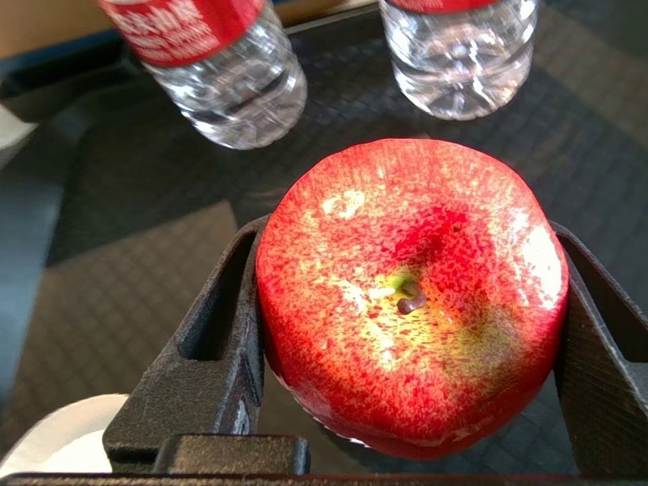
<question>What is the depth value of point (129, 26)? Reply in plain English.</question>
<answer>20.0 cm or so.</answer>
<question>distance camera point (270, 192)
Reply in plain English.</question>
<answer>About 24.1 cm.</answer>
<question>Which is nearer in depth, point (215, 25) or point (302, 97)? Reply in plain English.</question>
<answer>The closer one is point (215, 25).</answer>
